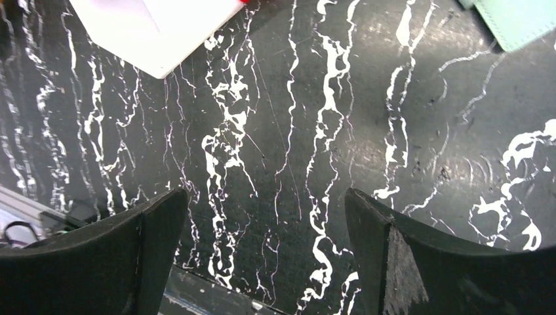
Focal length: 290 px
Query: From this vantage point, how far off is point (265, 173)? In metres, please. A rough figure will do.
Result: 0.31 metres
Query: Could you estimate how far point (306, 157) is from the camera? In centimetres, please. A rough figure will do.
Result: 28 centimetres
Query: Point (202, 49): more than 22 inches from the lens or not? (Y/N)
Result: N
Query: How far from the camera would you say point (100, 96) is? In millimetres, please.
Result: 381 millimetres
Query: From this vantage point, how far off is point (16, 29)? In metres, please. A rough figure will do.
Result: 0.41 metres
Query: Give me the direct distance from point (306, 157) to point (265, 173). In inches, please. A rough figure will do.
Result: 2 inches
